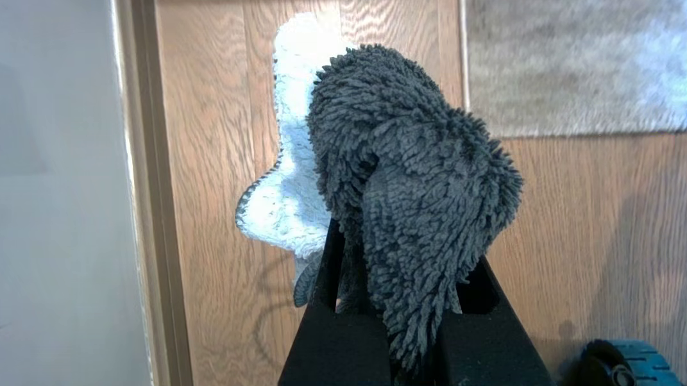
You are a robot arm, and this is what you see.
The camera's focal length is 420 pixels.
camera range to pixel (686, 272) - 55.8 centimetres
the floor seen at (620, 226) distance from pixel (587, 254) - 5.9 centimetres
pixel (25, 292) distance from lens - 34.6 centimetres
